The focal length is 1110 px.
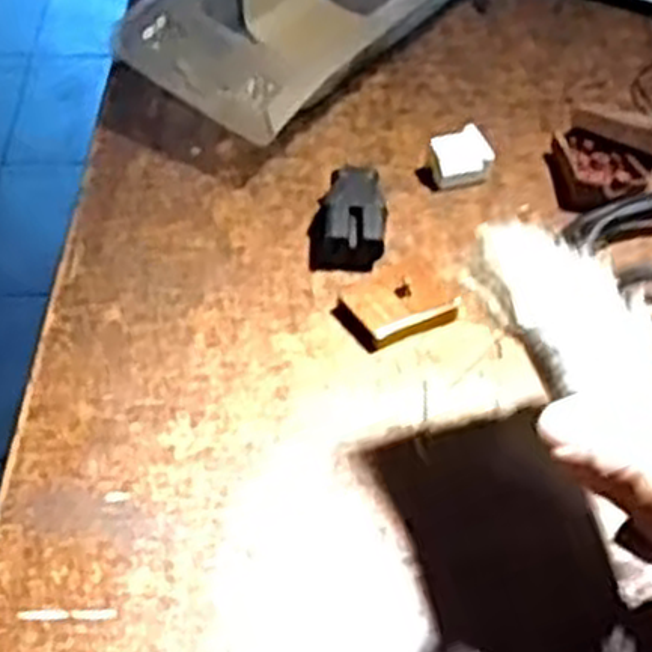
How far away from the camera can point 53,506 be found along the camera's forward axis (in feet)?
1.172

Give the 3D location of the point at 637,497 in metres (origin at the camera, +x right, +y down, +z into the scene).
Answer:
(0.076, 0.042, 0.272)

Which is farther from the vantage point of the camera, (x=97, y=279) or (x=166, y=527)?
(x=97, y=279)

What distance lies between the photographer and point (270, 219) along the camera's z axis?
464mm

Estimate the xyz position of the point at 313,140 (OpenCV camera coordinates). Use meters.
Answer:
(-0.006, -0.079, 0.503)

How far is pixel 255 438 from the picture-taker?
0.384 meters

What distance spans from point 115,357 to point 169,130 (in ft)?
0.442

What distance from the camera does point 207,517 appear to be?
1.181ft

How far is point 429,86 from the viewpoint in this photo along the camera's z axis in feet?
1.745

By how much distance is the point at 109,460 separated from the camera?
372 millimetres

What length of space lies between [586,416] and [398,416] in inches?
4.21

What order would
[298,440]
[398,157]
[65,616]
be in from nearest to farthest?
[65,616] < [298,440] < [398,157]

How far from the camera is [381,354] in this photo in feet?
1.358

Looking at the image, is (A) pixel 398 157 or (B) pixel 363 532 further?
(A) pixel 398 157

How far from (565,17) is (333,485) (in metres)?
0.310

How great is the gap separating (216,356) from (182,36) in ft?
0.507

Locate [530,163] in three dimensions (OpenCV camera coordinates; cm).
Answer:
(8.8, -6.8, 49.7)

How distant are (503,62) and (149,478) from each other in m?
0.286

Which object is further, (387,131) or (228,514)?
(387,131)

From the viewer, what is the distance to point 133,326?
417 mm

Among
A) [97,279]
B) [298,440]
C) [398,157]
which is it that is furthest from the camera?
[398,157]

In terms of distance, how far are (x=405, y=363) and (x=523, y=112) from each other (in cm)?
16.6

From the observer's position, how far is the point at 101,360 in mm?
403
